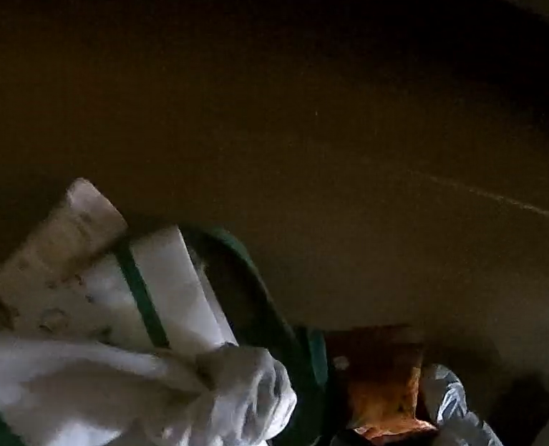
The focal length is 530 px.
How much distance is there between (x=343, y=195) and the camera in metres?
0.26

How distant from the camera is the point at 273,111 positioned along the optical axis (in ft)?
0.82

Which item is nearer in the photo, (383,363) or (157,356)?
(157,356)

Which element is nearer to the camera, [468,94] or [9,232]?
[9,232]

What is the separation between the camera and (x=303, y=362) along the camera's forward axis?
231mm

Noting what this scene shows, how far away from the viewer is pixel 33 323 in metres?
0.20

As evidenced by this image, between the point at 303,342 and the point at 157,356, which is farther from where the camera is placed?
the point at 303,342

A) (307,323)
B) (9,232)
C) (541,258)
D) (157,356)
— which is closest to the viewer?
(157,356)

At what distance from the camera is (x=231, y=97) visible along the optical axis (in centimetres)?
24.6

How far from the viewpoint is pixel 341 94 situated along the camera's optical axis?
10.22 inches

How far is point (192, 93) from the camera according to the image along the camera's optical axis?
0.793ft

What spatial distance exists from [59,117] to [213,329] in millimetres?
116

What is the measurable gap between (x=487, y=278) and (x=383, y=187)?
0.08 metres

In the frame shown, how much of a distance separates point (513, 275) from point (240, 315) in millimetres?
157

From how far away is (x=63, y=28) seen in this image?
9.01 inches

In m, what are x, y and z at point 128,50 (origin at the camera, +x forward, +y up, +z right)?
(0.236, 0.082, -0.064)

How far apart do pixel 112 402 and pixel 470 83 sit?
242 millimetres

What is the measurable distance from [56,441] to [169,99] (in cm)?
15.4

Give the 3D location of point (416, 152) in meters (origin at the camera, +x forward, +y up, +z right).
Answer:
(0.268, 0.037, 0.073)

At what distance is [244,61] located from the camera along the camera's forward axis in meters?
0.25

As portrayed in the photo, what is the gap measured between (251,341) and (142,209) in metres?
0.07

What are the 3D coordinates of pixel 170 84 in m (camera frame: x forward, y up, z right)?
(0.239, 0.064, -0.045)

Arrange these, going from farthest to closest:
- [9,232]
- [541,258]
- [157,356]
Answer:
[541,258] > [9,232] > [157,356]
